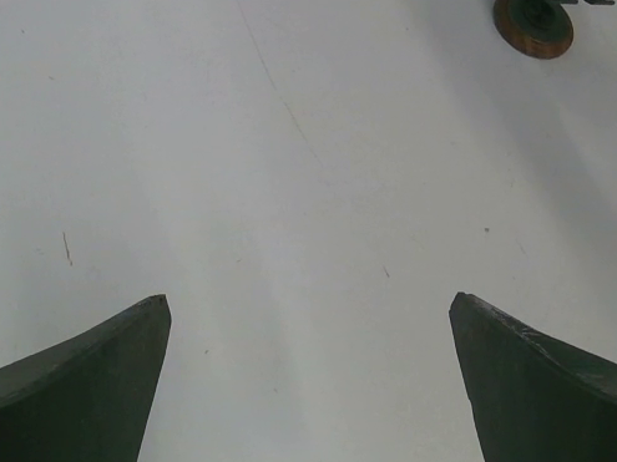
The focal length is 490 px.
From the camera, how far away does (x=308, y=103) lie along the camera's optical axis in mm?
433

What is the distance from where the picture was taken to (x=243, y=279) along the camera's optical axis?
366 millimetres

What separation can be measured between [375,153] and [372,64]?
9.6cm

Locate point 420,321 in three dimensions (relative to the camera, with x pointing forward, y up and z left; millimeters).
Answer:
(385, -73, -89)

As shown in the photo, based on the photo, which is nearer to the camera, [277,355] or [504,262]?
[277,355]

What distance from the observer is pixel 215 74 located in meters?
0.423

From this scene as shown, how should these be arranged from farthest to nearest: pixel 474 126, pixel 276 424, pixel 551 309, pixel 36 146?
pixel 474 126
pixel 551 309
pixel 36 146
pixel 276 424

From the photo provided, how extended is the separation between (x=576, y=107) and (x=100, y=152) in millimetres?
462

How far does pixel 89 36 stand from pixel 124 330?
14.80 inches

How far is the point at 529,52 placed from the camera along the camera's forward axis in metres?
0.513

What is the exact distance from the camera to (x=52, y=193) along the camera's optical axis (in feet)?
1.176

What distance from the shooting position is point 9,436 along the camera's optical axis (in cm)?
7.1

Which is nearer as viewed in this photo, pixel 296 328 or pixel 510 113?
pixel 296 328

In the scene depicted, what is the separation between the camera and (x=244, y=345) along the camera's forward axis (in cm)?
35.0

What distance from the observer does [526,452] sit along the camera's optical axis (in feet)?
0.307

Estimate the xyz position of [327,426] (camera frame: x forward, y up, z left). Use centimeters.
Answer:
(34.3, -14.0, -1.3)

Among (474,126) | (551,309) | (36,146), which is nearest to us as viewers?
(36,146)

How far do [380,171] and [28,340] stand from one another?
0.298m

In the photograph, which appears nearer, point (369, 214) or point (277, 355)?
point (277, 355)

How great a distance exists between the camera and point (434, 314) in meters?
0.389

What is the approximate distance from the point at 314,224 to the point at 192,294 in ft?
0.362

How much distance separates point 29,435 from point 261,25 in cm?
43.6

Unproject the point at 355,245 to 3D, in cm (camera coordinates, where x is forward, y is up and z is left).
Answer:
(39.5, -1.2, -3.9)
